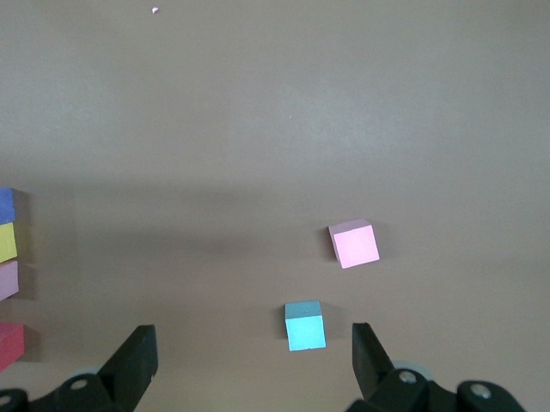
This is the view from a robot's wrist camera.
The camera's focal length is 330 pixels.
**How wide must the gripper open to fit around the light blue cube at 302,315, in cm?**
Roughly 6.2 cm.

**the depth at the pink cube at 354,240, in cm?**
Maybe 52.7 cm.

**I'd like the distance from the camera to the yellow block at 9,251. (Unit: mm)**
It's 574 mm away.

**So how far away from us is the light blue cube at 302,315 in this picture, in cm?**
Around 56.3 cm.

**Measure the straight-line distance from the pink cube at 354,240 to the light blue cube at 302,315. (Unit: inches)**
Estimated: 6.2 in.

